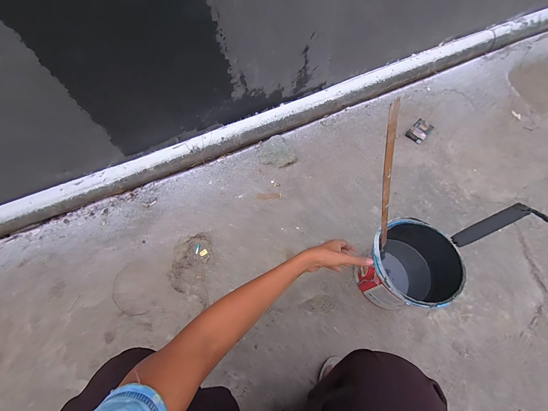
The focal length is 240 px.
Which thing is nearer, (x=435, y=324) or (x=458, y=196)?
(x=435, y=324)

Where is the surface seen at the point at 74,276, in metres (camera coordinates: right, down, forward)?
(-0.605, 0.216, 0.717)

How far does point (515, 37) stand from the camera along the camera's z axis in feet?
3.500

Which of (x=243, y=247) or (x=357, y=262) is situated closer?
(x=357, y=262)

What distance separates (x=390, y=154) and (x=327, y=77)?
27.84 inches

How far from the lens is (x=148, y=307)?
2.208 feet

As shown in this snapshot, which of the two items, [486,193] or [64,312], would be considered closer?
[64,312]

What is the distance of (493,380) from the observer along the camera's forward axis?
56.5cm

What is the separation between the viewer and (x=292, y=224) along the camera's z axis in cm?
76.3

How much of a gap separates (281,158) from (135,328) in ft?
2.216

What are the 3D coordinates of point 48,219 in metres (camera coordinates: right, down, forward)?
(-0.743, 0.045, 0.781)

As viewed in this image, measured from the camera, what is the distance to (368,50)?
2.942 ft

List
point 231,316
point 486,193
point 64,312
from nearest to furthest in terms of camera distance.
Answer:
point 231,316
point 64,312
point 486,193

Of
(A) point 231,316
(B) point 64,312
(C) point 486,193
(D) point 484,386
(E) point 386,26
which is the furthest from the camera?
(E) point 386,26

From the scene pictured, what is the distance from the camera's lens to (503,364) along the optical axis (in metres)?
0.574

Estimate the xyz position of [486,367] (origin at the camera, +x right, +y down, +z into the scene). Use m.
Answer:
(0.518, 0.394, 0.578)

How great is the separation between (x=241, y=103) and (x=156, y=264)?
59.9cm

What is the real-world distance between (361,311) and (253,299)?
40.5 cm

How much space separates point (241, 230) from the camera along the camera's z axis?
757 mm

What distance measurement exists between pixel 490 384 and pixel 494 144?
780 mm

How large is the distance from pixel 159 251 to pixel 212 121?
479 mm

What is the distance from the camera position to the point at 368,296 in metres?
0.616

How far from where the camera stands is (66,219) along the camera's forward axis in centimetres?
79.8
